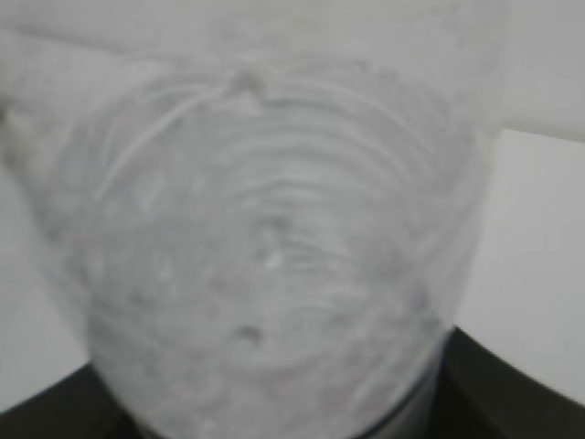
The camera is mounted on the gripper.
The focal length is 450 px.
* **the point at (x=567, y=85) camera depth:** 39 centimetres
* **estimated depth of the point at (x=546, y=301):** 29 centimetres
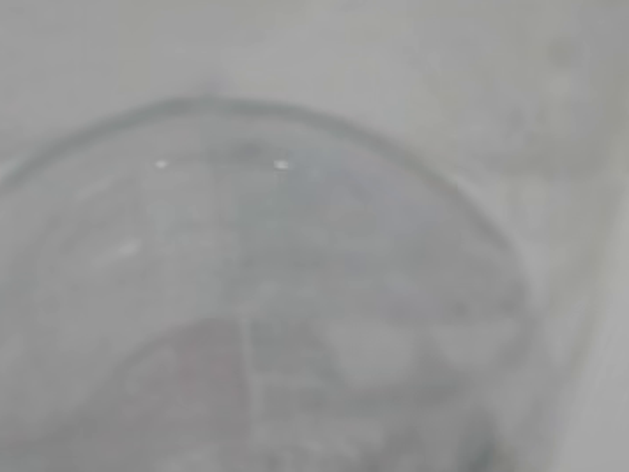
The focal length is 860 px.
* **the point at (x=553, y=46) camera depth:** 41 centimetres
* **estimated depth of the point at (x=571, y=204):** 42 centimetres
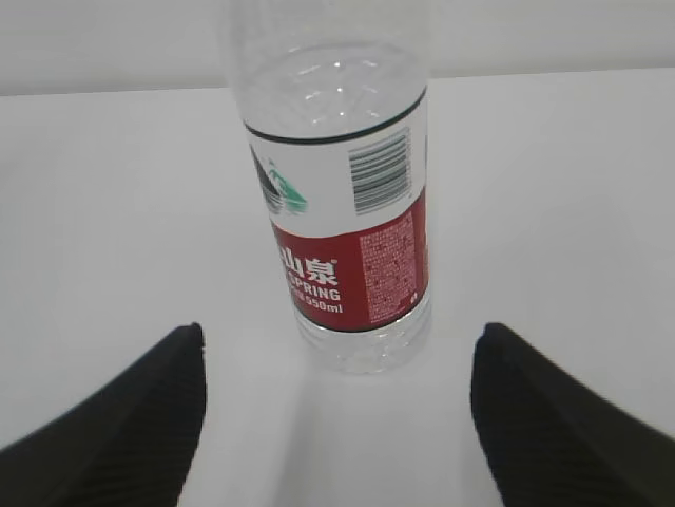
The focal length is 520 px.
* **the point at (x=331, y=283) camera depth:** 19 centimetres
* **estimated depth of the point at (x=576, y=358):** 23 centimetres
